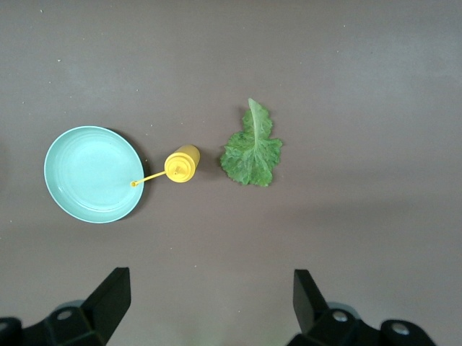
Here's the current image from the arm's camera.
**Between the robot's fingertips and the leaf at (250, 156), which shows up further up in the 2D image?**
the leaf at (250, 156)

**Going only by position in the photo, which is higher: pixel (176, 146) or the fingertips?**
pixel (176, 146)

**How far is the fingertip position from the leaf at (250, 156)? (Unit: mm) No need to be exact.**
400 mm

